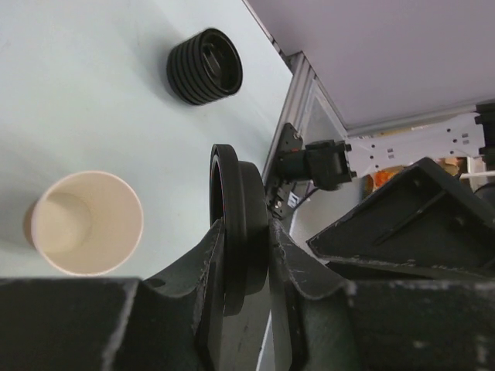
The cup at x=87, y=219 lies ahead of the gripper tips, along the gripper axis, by 10.2 cm.
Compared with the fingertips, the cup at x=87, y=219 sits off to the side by 17.7 cm left.
